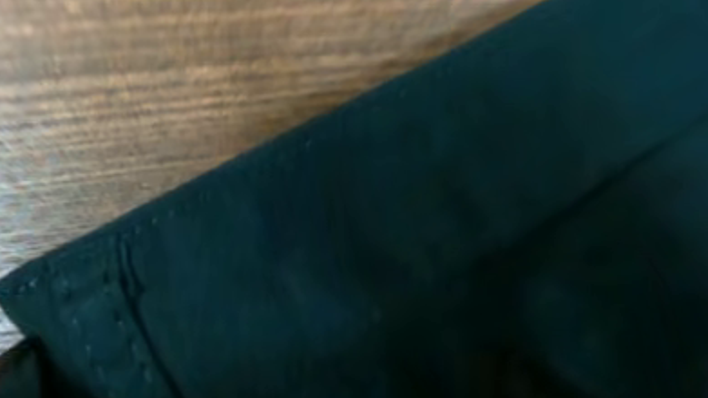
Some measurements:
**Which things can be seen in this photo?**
Dark fabric, wood-grain surface

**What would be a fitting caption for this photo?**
A close-up of dark stitched fabric lying on a wood-grain surface.

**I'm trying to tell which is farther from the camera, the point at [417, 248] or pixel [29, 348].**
The point at [417, 248].

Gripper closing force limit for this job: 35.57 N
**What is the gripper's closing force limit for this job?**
35.57 N

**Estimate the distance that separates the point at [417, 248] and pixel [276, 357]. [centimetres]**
3.3 centimeters.

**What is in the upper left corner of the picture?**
It is a brown surface with a streaky wood grain.

